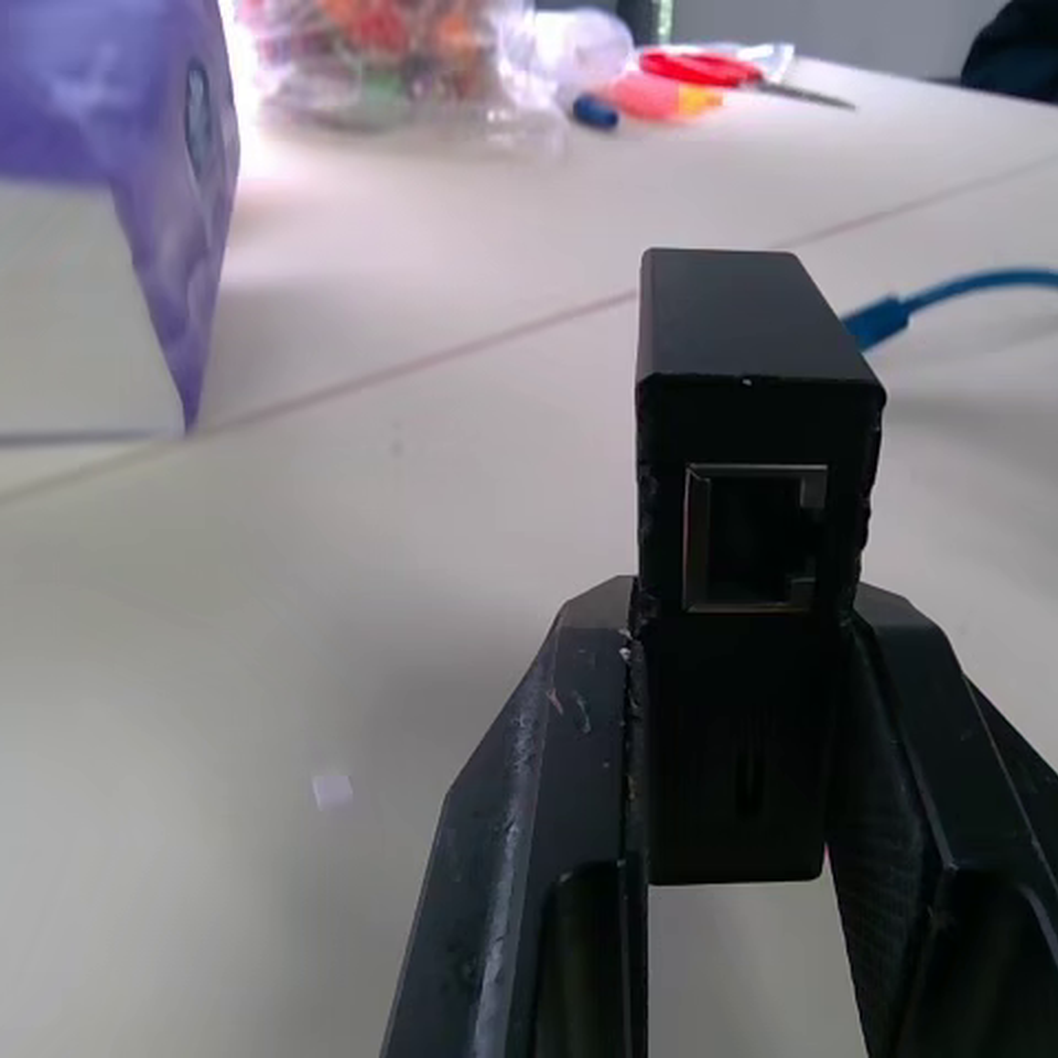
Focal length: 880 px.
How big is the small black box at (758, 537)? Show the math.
Actual span ≈ 6.6 cm
Endpoints: (755, 881), (761, 255)
Span in pixels = √((761 - 755)² + (881 - 255)²) = 626 px
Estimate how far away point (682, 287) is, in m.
0.089
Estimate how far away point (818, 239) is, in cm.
29.3
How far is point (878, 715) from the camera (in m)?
0.071
